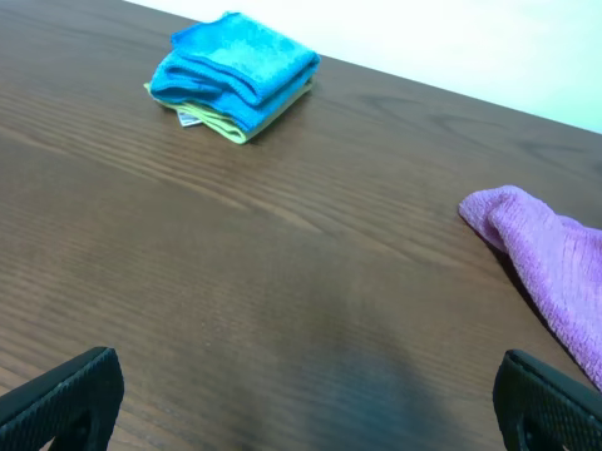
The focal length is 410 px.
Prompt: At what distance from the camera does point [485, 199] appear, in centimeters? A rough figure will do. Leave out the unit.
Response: 36

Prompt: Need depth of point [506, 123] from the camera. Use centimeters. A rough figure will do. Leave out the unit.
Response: 52

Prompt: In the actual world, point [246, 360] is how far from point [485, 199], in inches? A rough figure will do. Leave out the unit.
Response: 10

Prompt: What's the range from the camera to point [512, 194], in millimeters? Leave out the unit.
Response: 335

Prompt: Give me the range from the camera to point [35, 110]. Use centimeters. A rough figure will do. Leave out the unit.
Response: 37

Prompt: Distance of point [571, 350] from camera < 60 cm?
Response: Yep

